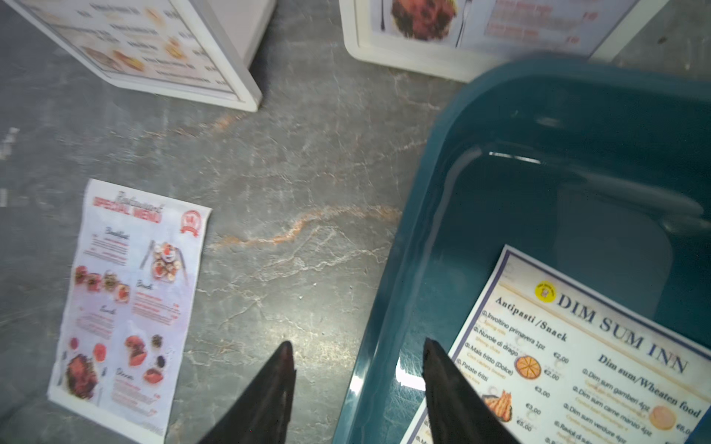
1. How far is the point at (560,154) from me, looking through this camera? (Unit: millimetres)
172mm
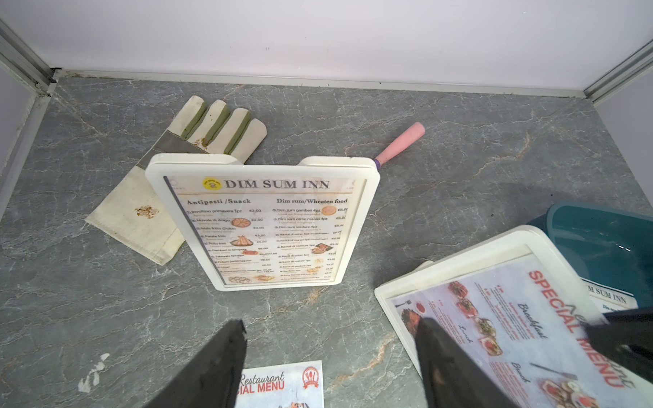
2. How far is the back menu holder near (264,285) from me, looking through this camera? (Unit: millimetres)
334mm
